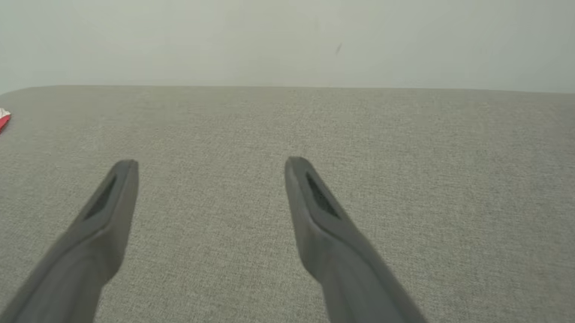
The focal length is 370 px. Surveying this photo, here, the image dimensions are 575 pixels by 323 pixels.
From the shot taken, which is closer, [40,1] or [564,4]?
[564,4]

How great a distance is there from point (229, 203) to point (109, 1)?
555 millimetres

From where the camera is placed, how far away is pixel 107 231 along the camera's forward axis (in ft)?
0.259

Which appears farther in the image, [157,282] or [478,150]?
[478,150]

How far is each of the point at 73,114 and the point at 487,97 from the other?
46.7cm

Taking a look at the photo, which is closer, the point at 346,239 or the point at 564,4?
the point at 346,239

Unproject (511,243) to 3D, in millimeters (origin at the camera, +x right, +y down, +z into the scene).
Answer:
(125, 46, 229)

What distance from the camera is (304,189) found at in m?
0.098

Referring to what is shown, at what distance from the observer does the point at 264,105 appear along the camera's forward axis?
407 millimetres

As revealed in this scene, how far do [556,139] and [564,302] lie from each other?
168 millimetres

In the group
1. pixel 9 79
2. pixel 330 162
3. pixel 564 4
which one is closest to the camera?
pixel 330 162

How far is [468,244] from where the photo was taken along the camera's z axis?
229 mm

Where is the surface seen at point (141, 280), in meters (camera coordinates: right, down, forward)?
(-0.090, 0.074, 0.216)

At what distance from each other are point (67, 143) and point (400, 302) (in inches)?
15.06

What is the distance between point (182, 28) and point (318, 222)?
61.8cm

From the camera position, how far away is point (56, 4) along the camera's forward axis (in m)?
0.647

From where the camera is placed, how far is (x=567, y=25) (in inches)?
20.28

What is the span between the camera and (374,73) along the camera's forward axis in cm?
59.7

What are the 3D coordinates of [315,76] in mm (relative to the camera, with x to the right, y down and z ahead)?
(44, -140, 621)

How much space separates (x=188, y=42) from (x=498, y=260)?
22.51 inches

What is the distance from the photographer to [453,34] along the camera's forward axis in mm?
547

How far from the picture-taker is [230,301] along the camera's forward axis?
0.203 metres

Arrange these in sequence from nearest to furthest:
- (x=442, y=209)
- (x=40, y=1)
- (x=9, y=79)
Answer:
(x=442, y=209)
(x=40, y=1)
(x=9, y=79)
